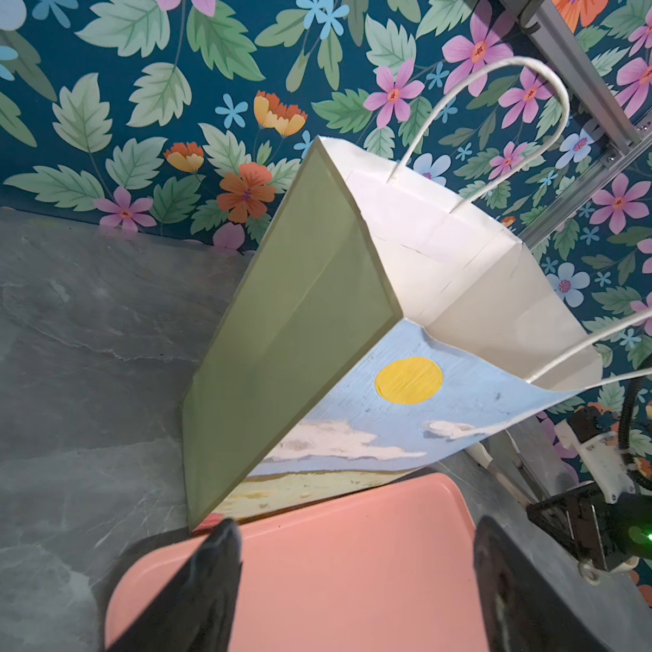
> The pink tray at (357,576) closer than 17 in to the fingertips? True or false?
true
